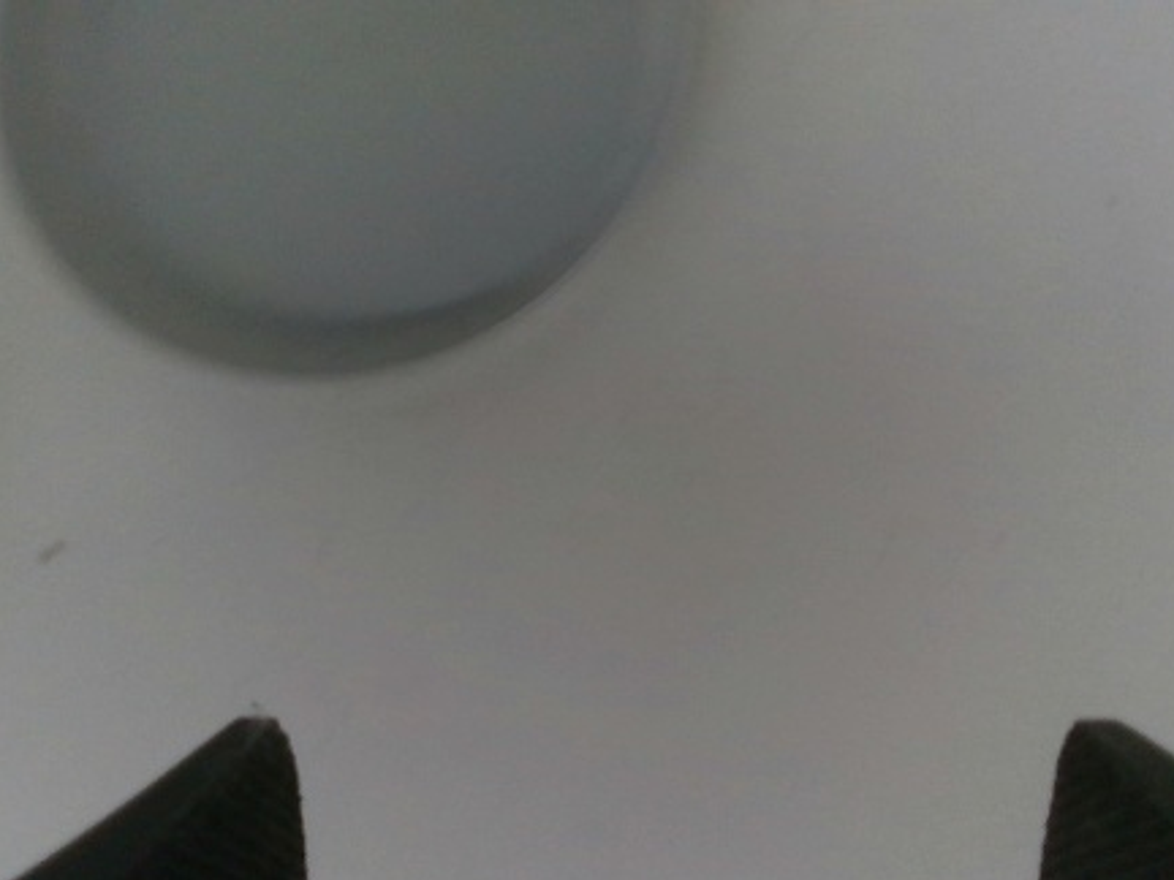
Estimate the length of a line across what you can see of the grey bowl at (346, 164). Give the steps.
True span ≈ 17.0 cm
Opposite edges: (17, 187), (637, 187)
Apparent span = 637 - 17 = 620 px
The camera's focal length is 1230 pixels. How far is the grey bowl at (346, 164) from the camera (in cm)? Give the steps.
Depth = focal length · true span / apparent span = 1230 · 17.0 / 620 = 33.7 cm
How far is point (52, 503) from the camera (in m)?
0.321
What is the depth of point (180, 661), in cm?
31.1
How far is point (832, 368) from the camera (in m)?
0.302
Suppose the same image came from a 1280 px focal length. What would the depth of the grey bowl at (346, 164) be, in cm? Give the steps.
Depth = focal length · true span / apparent span = 1280 · 17.0 / 620 = 35.1 cm
